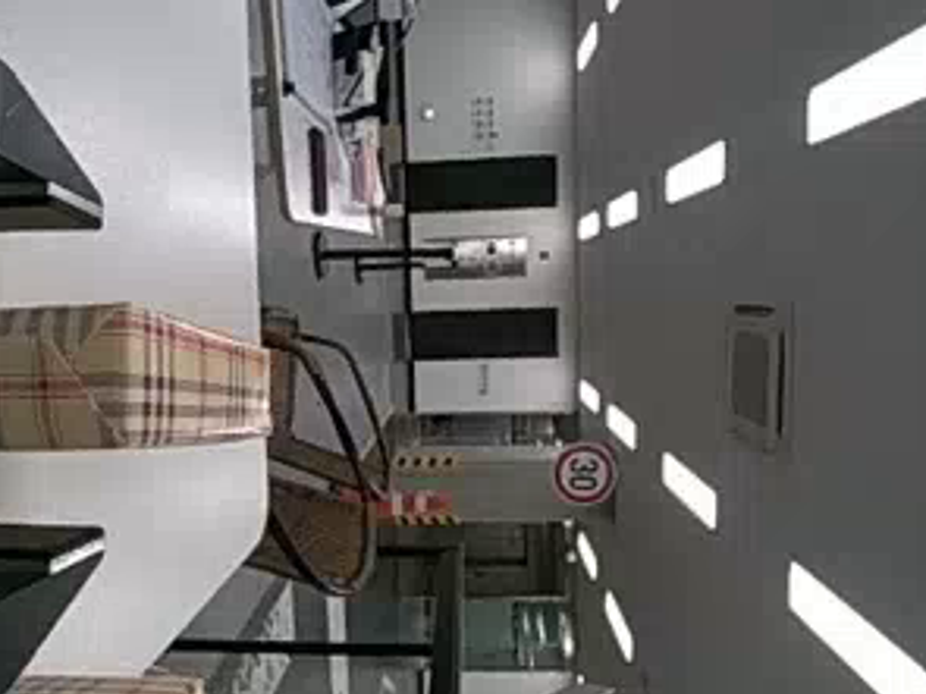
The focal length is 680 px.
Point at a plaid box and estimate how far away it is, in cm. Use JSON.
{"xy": [80, 378], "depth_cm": 13.4}
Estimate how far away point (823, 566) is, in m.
3.337
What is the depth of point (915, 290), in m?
2.619
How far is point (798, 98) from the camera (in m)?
3.514
